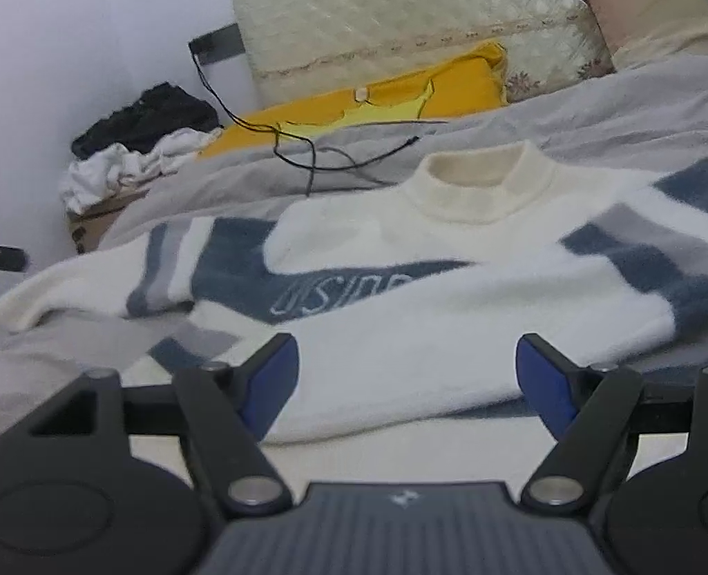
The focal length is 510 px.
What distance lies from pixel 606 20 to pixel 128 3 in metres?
1.374

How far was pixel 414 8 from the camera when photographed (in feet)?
3.420

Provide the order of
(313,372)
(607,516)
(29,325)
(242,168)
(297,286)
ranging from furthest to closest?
(242,168), (29,325), (297,286), (313,372), (607,516)

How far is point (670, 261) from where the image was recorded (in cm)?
31.0

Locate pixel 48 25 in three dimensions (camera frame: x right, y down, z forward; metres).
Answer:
(-0.902, -0.704, 1.140)

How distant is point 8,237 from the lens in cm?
105.7

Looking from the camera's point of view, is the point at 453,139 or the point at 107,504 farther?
the point at 453,139

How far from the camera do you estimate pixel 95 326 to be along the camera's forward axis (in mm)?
569

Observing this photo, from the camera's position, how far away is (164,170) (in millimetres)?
1149

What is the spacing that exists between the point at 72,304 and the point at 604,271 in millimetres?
612

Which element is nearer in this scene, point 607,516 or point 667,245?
point 607,516

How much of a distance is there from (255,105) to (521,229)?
1104 millimetres

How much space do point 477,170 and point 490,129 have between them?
0.468 feet

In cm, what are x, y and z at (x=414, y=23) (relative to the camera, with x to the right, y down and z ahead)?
(13.0, -60.3, 105.8)

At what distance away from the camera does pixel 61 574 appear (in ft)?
0.143

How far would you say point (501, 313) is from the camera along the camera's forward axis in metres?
0.362

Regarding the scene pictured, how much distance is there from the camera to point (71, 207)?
1137 millimetres

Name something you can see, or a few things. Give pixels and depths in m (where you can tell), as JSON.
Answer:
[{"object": "white sweater", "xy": [419, 317], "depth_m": 0.388}, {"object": "yellow garment", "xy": [371, 104]}, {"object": "black cable", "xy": [313, 164]}]
